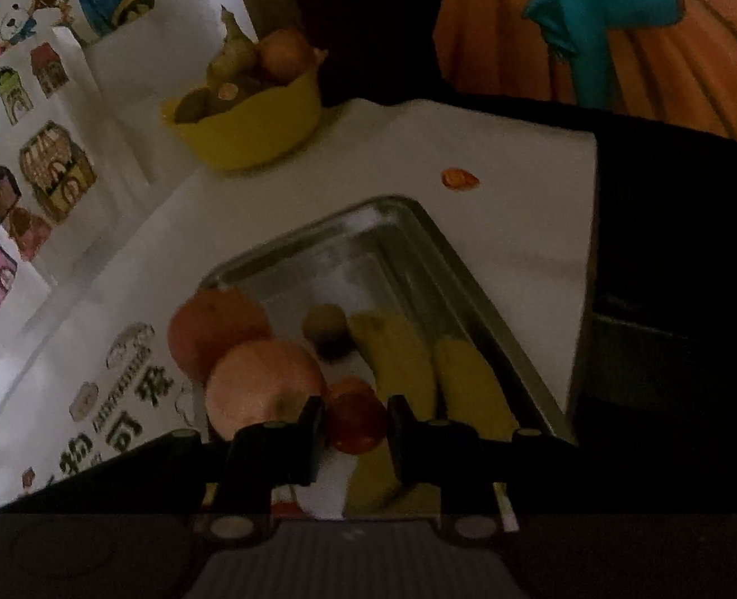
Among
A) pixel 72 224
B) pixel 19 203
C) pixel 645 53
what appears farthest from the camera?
pixel 645 53

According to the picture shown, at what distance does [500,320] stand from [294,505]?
16.5 cm

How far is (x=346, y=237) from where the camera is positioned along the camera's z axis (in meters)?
0.353

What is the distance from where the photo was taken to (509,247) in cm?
31.1

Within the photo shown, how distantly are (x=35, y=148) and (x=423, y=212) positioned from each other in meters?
0.413

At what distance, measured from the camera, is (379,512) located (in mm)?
184

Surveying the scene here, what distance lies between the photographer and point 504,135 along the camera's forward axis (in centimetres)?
41.6

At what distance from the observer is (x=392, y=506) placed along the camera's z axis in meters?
0.184

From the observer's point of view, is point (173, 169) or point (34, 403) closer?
point (34, 403)

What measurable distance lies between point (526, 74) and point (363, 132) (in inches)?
13.71

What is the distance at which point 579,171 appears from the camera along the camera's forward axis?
0.353 metres

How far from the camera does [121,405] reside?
0.294 m

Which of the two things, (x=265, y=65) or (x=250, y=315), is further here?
(x=265, y=65)

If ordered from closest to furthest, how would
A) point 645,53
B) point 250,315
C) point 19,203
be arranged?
point 250,315, point 19,203, point 645,53

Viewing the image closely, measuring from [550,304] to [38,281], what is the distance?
19.44 inches

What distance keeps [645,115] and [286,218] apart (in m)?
0.605

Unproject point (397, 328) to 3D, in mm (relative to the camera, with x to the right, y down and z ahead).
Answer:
(18, 17, 249)

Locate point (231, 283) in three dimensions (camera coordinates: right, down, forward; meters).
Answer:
(-0.119, -0.014, 0.348)

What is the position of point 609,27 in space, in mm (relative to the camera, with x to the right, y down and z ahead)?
(370, -413, 451)

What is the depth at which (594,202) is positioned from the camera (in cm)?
32.4

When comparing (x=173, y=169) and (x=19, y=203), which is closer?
(x=19, y=203)

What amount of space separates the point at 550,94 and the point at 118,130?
2.163ft

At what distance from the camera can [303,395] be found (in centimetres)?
21.9
